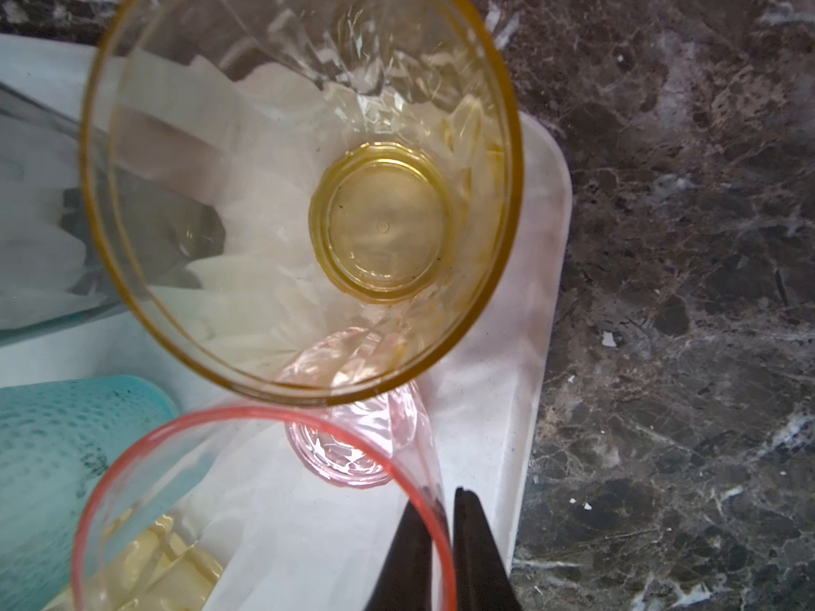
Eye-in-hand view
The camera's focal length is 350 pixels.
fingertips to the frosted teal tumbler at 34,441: 12.8 centimeters
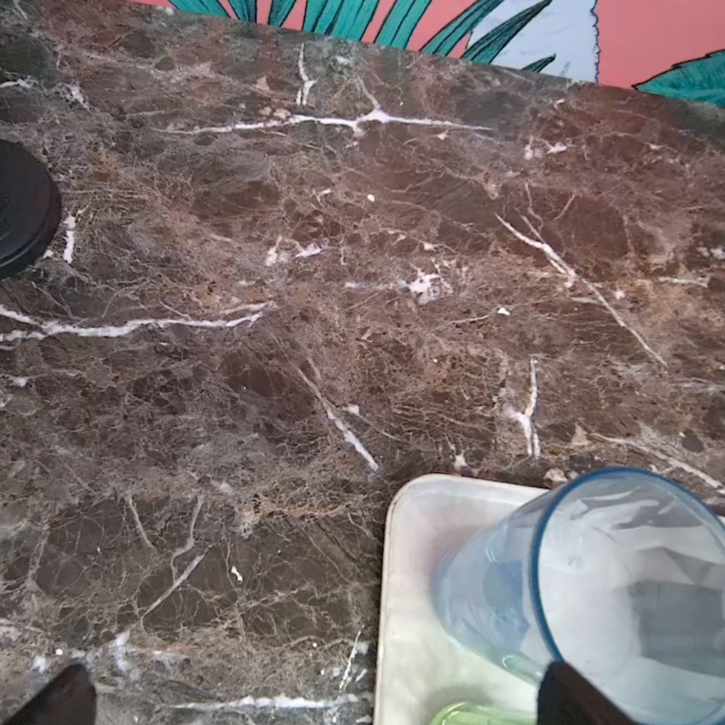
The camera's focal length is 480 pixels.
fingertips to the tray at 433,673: 21.5 centimeters
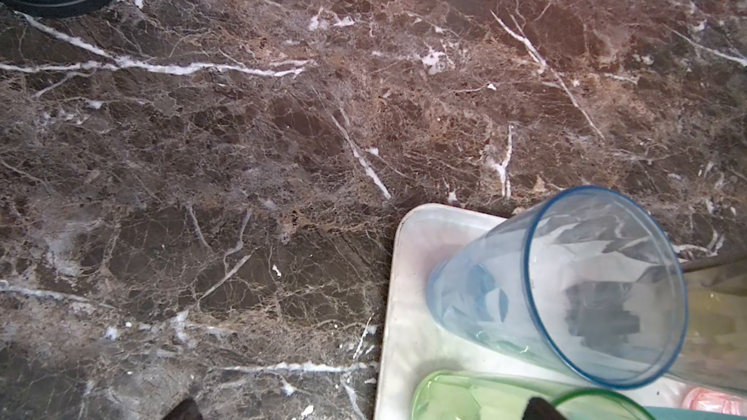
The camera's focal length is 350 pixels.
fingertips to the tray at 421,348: 18.5 centimeters
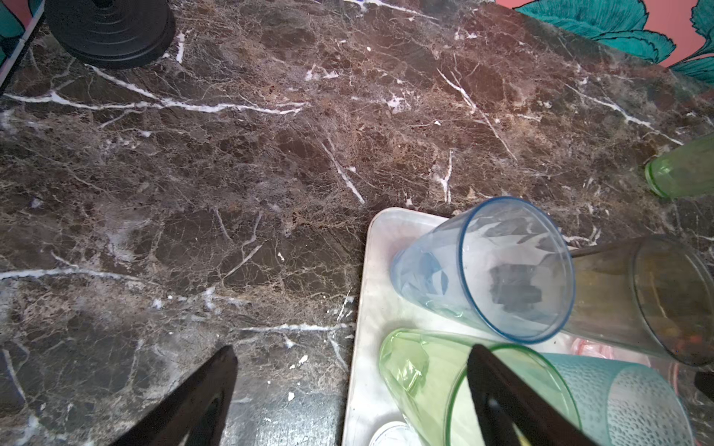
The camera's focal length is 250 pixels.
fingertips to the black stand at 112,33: 37.2 centimeters
